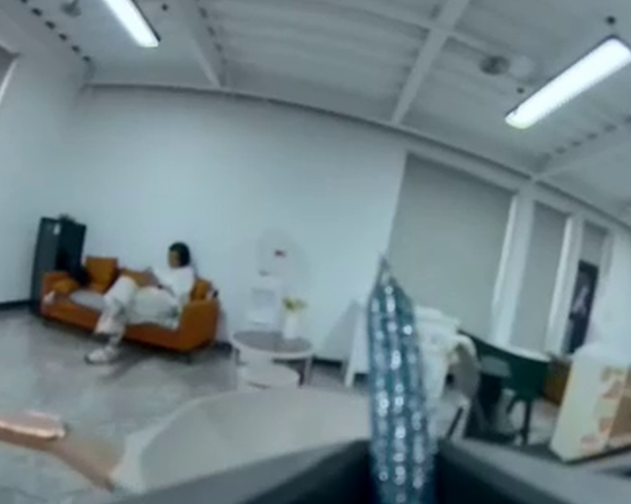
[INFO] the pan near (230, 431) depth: 333 mm
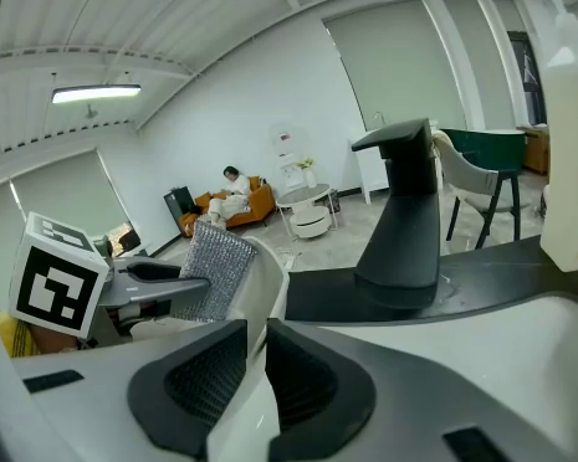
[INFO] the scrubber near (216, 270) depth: 218 mm
